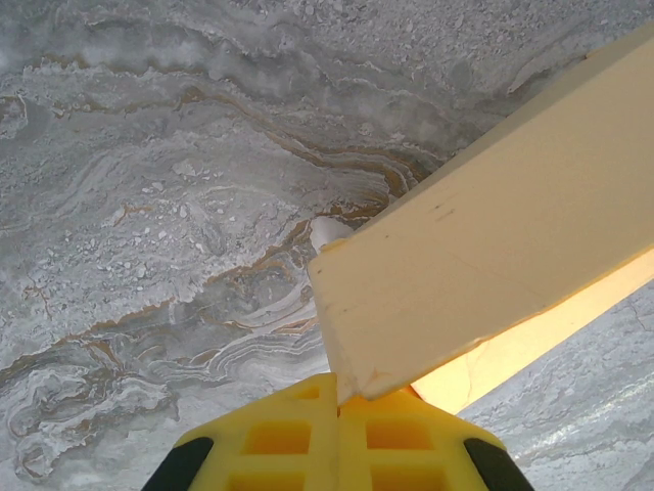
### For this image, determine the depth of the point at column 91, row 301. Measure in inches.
8.1 inches

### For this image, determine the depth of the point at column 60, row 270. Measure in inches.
7.9 inches

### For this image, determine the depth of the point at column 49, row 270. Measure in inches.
7.9 inches

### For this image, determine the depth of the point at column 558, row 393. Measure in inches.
8.9 inches

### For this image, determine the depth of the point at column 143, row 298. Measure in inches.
8.1 inches

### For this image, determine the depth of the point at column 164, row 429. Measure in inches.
8.8 inches

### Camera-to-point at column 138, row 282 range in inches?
8.1 inches

